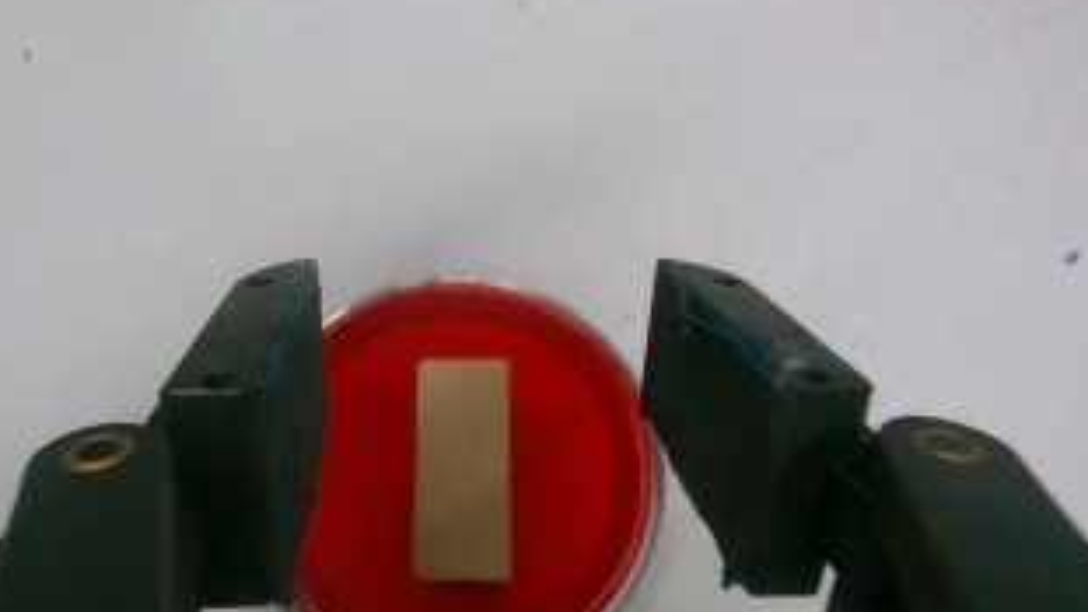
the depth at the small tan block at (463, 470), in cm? Around 12.1 centimeters
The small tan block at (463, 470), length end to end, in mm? Around 36 millimeters
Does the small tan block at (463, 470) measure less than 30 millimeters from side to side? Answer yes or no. Yes
